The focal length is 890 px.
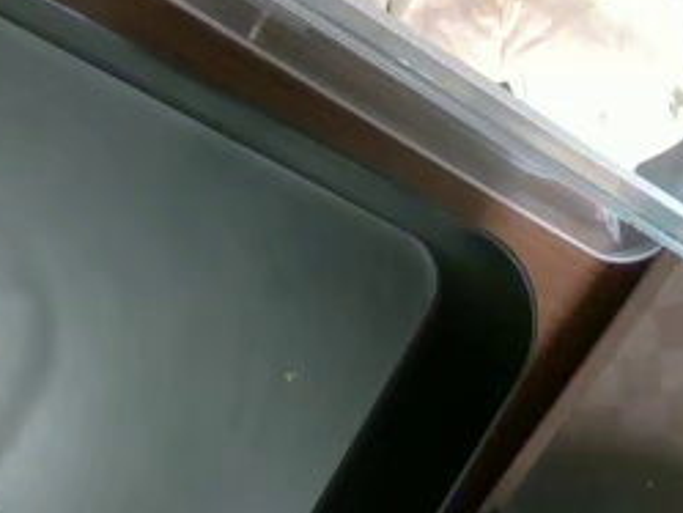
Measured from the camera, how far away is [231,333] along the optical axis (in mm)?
236

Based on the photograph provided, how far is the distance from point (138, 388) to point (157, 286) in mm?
28

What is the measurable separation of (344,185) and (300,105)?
0.023 metres

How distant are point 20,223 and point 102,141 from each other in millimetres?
30

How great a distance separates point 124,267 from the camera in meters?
0.226

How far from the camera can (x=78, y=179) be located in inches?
8.63

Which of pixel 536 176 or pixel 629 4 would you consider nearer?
pixel 629 4

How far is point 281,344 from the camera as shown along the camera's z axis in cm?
23.9

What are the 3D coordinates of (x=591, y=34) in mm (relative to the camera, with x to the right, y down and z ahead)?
(47, -43, 178)

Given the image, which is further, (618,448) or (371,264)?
(618,448)

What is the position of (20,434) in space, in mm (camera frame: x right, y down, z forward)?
(-86, 48, 230)

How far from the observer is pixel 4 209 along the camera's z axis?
0.712ft

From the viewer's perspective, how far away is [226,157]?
0.225m

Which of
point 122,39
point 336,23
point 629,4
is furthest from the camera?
point 122,39

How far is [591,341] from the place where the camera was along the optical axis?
10.13 inches

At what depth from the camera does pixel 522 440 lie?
25.8 cm

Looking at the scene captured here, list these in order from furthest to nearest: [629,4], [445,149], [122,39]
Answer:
[445,149] > [122,39] > [629,4]

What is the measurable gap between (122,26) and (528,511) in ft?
0.571

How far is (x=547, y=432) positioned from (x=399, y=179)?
85 mm

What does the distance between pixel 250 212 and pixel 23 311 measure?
0.211 feet

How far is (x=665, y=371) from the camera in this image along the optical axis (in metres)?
0.263

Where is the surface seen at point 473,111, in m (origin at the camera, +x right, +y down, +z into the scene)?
(0.020, -0.023, 0.141)
